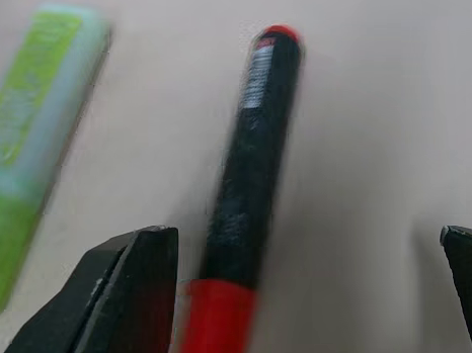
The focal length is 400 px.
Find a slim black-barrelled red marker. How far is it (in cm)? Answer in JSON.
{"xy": [223, 294], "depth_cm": 9.5}
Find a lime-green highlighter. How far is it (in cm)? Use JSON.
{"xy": [0, 178], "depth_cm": 10.4}
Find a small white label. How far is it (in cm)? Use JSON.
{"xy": [261, 59], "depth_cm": 12.1}
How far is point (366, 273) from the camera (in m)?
0.10
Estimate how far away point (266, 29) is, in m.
0.13
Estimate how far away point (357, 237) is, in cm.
10.9
